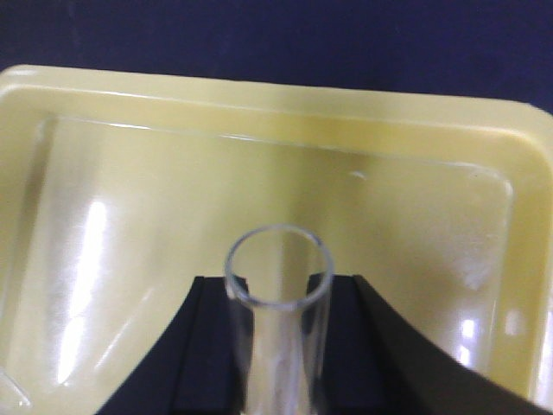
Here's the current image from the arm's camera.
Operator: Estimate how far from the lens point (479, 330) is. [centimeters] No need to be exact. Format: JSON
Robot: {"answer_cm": 20}
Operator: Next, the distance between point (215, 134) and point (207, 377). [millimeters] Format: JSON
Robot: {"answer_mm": 184}
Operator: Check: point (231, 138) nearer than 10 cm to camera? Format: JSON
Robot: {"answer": false}
